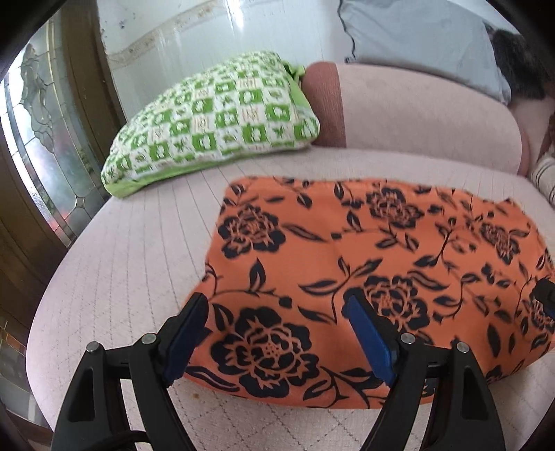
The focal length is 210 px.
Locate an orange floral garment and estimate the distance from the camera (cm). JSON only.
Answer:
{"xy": [364, 264], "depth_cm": 18.2}

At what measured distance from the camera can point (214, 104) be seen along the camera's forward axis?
337 millimetres

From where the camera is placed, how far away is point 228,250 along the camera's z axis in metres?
0.203

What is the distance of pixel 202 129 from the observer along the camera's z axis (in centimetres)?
34.5

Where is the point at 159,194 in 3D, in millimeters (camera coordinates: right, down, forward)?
(-247, -93, 394)

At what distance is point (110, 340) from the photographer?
170 mm

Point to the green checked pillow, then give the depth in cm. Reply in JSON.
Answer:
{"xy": [215, 118], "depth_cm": 34.0}

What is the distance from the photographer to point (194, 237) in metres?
0.277

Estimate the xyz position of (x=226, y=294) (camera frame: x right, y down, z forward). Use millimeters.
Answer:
(-40, 44, 161)

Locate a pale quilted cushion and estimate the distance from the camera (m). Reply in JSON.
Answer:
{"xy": [139, 243], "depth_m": 0.290}

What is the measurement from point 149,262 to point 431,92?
0.690 meters

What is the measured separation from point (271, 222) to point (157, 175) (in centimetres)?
31.5

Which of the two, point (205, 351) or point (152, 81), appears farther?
point (152, 81)

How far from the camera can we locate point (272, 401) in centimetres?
11.6

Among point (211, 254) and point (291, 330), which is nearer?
point (291, 330)

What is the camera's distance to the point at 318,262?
18.4cm

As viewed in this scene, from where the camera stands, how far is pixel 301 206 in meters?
0.242

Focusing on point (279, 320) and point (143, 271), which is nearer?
point (279, 320)

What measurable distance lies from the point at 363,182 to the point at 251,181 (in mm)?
146

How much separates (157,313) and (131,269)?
100 millimetres
